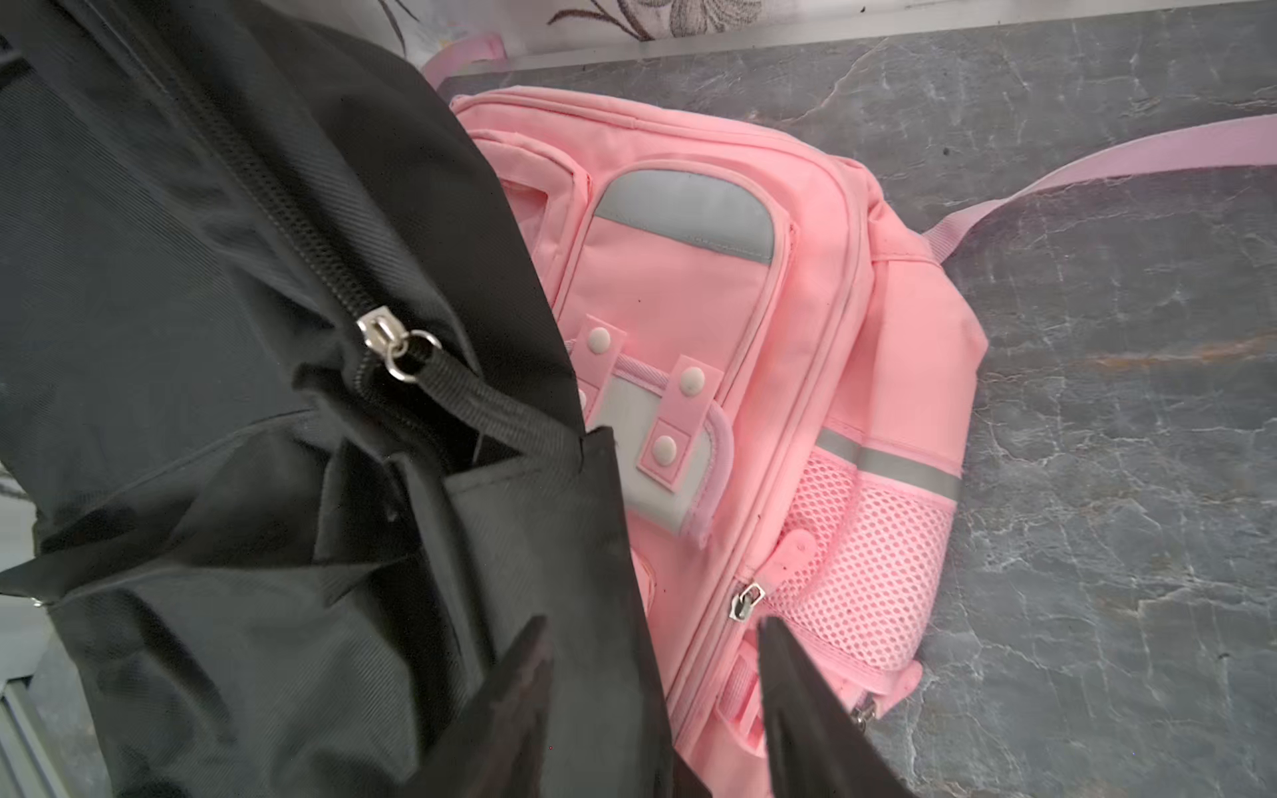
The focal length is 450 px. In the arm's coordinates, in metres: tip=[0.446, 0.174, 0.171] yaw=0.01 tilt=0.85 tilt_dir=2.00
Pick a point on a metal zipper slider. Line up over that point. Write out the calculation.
Metal zipper slider: at (745, 597)
Going straight down, the gripper lands at: (755, 592)
Error right in the image: about -0.004 m
Error up in the image: about -0.002 m
Image right, in the arm's axes = (cos(yaw), sin(yaw)) = (cos(0.01), sin(0.01)) = (1.000, 0.010)
Image up, in the arm's axes = (-sin(yaw), cos(yaw)) = (-0.010, 1.000)
Move = error right * image right + error up * image up = -0.004 * (1.000, 0.010) + (-0.002) * (-0.010, 1.000) = (-0.004, -0.002) m
New position = tip + move = (0.446, 0.174) + (-0.004, -0.002) = (0.442, 0.172) m
Distance to move = sqrt((-0.004)^2 + (-0.002)^2) = 0.004 m
Lined up already (within 0.02 m)? 0.004 < 0.02, so yes
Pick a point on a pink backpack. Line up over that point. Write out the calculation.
Pink backpack: at (795, 346)
Going straight down, the gripper lands at: (755, 592)
Error right in the image: about 0.025 m
Error up in the image: about 0.093 m
Image right, in the arm's axes = (cos(yaw), sin(yaw)) = (cos(0.01), sin(0.01)) = (1.000, 0.010)
Image up, in the arm's axes = (-sin(yaw), cos(yaw)) = (-0.010, 1.000)
Move = error right * image right + error up * image up = 0.025 * (1.000, 0.010) + 0.093 * (-0.010, 1.000) = (0.024, 0.093) m
New position = tip + move = (0.446, 0.174) + (0.024, 0.093) = (0.470, 0.267) m
Distance to move = sqrt(0.024^2 + 0.093^2) = 0.096 m
Lined up already (within 0.02 m)? 0.096 >= 0.02, so no
